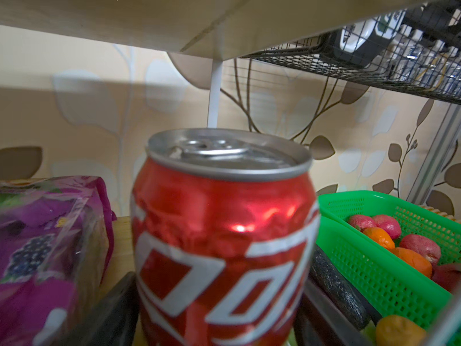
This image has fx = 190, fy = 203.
Sideways move to line up with the green basket at 402,293, please. (in inches) right 10.4 inches
I need the approach-axis distance from the fingertips to the green basket at 402,293. (in inches) 4.1 inches
